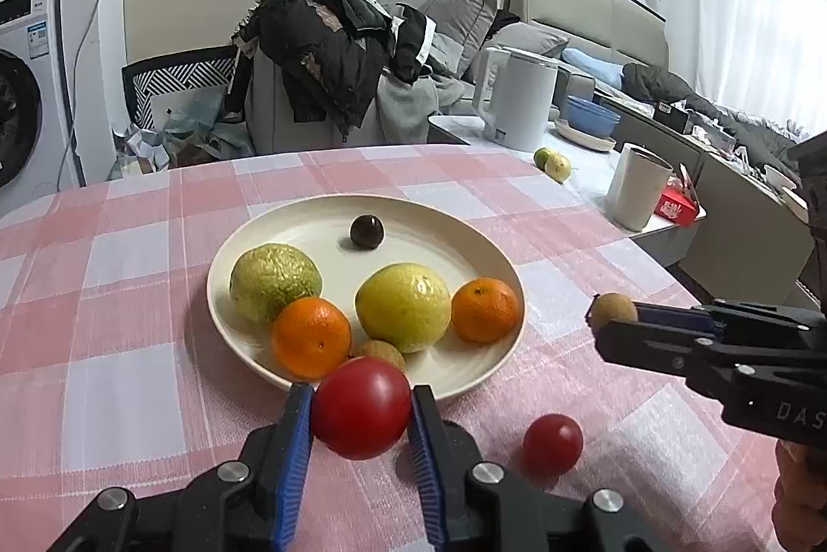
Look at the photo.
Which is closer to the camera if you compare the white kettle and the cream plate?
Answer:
cream plate
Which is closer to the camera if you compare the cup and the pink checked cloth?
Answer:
pink checked cloth
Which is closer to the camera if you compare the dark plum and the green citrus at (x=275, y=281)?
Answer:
green citrus
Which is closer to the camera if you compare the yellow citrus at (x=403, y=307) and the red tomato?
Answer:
red tomato
